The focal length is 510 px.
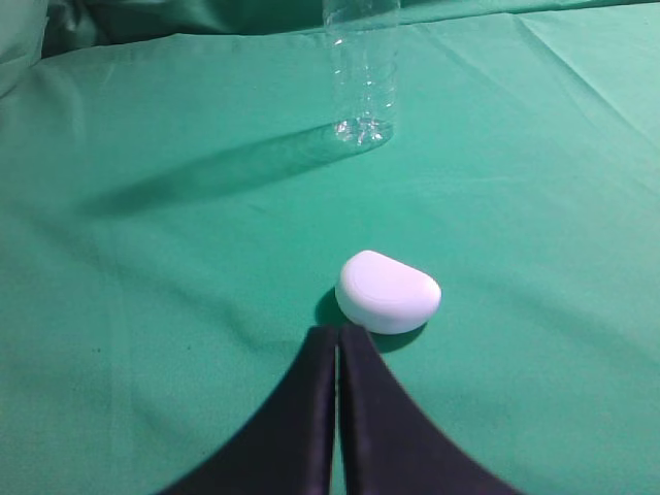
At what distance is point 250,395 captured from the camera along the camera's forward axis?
266mm

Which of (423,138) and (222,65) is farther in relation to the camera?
(222,65)

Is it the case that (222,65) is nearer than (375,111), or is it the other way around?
(375,111)

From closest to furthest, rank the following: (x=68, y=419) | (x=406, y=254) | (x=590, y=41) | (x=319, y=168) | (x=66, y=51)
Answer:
1. (x=68, y=419)
2. (x=406, y=254)
3. (x=319, y=168)
4. (x=590, y=41)
5. (x=66, y=51)

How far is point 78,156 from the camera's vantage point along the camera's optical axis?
45.4 centimetres

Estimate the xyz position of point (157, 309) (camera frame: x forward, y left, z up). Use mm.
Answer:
(318, 108, -49)

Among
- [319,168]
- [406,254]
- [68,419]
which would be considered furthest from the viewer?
[319,168]

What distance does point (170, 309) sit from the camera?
1.036ft

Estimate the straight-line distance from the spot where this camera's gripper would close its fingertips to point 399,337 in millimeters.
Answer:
168

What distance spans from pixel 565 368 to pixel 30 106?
53.9cm

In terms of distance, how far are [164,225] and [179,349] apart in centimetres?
11.4

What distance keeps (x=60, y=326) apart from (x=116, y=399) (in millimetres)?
73

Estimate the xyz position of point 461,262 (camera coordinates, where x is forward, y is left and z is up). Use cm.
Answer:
(31.6, -8.2, -2.0)

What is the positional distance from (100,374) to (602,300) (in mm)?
284

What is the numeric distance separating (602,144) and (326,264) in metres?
0.231

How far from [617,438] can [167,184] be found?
0.343 meters

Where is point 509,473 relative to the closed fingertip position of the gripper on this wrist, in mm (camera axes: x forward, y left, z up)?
(104, -77, -75)

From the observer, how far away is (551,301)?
0.285m

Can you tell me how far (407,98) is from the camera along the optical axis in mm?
466

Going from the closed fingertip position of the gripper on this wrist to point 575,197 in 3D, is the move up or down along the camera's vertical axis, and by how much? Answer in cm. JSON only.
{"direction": "up", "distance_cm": 5.4}

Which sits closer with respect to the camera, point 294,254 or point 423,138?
point 294,254

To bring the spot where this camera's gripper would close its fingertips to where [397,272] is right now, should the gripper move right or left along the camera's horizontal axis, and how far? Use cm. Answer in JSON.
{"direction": "right", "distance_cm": 3.5}

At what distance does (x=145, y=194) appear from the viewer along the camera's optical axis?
0.404 metres

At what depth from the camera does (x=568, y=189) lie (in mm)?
352

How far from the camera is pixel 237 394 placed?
26.7 cm

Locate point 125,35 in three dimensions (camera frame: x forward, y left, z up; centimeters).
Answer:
(61.8, 24.7, 23.6)

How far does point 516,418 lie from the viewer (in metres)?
0.243
